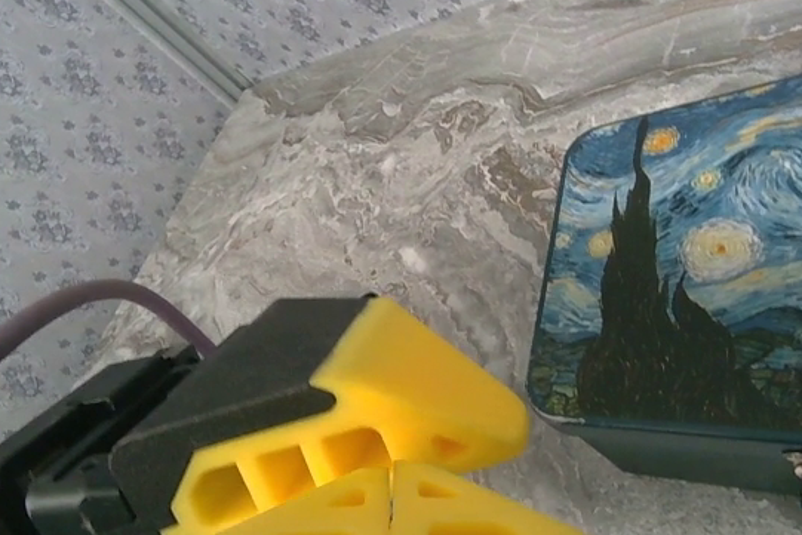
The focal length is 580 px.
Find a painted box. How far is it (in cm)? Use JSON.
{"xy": [696, 340], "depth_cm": 17.6}
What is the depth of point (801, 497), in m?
0.182
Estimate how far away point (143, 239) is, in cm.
76.3
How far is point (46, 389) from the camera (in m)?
0.684
